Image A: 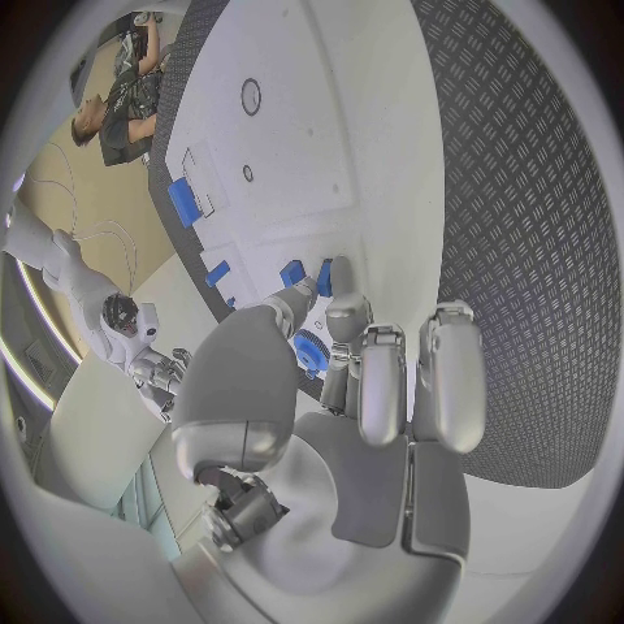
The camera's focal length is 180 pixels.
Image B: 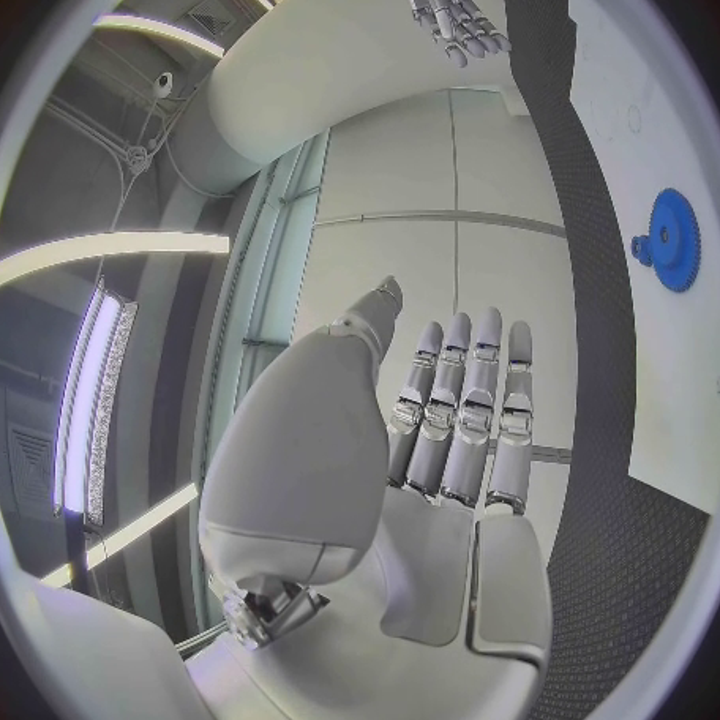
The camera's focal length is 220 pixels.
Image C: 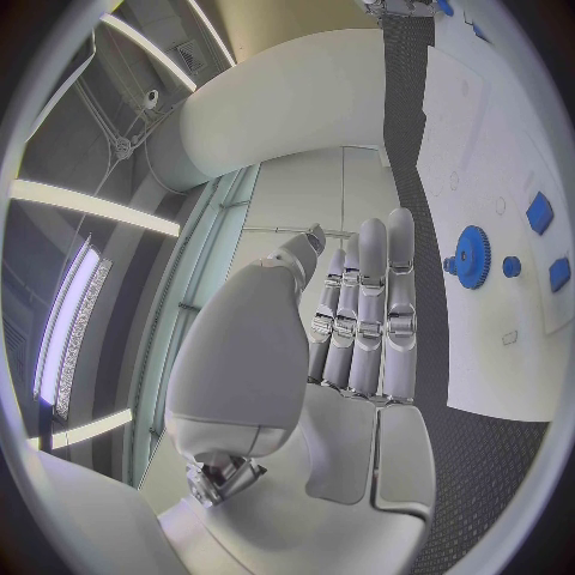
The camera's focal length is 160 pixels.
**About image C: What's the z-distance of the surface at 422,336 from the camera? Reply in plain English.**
Around 267 millimeters.

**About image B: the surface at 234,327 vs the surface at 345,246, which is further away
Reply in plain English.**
The surface at 234,327 is further.

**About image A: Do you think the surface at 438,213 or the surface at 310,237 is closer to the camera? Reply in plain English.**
The surface at 438,213, it seems.

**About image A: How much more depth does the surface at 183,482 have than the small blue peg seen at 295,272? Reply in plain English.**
731 millimeters behind.

